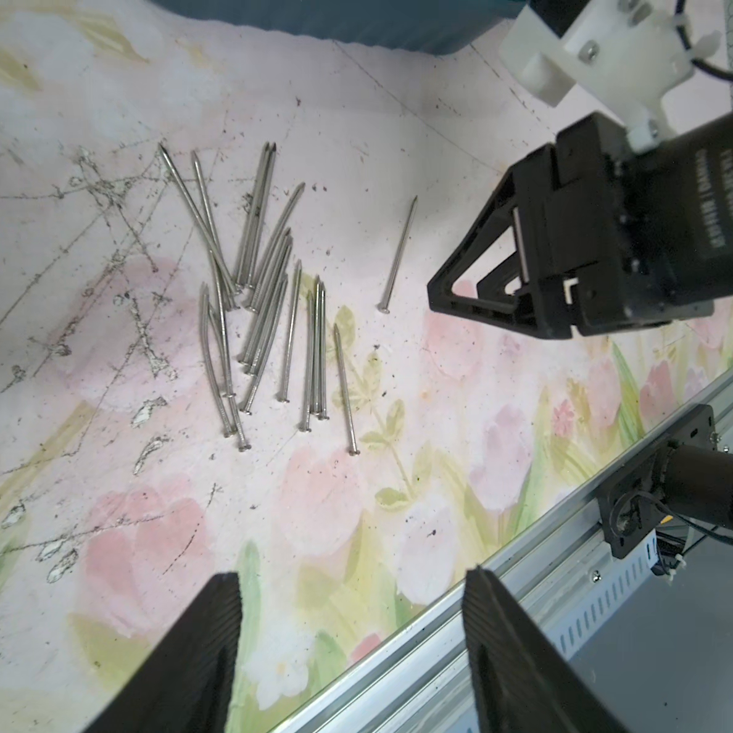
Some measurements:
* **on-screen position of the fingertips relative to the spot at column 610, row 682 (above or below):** Above
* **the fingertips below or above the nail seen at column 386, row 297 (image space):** Below
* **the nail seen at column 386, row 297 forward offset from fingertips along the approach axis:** 19 cm
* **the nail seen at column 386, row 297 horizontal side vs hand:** Right
